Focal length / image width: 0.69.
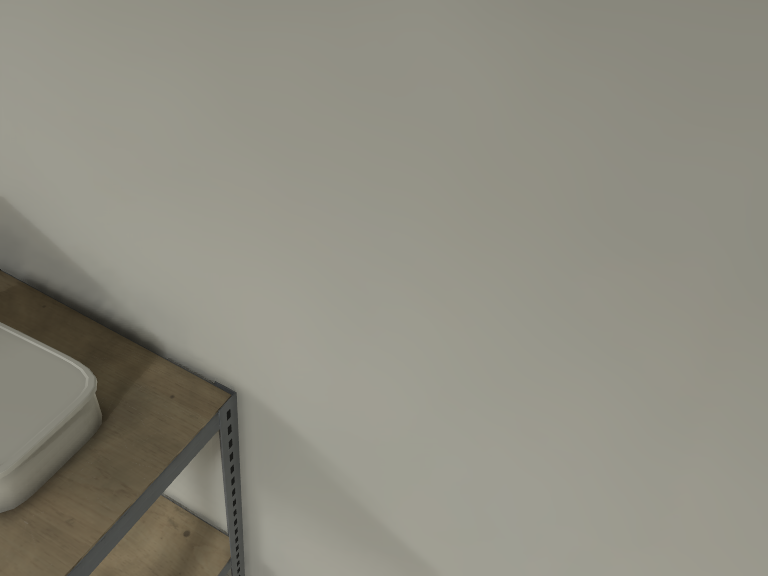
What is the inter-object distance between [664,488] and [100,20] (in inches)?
26.92

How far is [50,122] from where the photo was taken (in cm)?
60.6

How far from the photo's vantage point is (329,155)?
1.514ft

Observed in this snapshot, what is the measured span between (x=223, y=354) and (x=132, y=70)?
366 mm

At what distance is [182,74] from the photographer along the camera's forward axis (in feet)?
1.585

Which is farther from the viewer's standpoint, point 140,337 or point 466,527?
point 140,337

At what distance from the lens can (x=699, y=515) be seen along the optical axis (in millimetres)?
504

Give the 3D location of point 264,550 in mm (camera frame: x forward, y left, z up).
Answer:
(1065, 239, -525)

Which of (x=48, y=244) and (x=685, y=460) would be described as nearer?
(x=685, y=460)

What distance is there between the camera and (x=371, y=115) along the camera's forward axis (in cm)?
42.2

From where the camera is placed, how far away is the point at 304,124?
455 millimetres

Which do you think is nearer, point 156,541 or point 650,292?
point 650,292

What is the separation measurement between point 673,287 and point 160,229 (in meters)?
0.535

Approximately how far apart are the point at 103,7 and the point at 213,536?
3.203 ft

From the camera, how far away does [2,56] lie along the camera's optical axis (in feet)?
1.901

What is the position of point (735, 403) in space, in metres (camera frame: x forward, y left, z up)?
(0.422, -0.278, -0.091)

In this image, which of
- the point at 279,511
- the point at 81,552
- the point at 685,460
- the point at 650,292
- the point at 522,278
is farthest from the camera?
the point at 279,511

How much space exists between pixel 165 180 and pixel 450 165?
1.079 feet

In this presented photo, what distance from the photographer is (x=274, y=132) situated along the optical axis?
47.4 centimetres

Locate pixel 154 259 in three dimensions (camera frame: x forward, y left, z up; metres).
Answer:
(0.667, 0.287, 0.036)

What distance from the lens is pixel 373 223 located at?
48.2 centimetres

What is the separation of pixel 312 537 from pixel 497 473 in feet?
1.534

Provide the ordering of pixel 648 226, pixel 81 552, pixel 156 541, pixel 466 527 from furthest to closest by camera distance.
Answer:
1. pixel 156 541
2. pixel 466 527
3. pixel 81 552
4. pixel 648 226
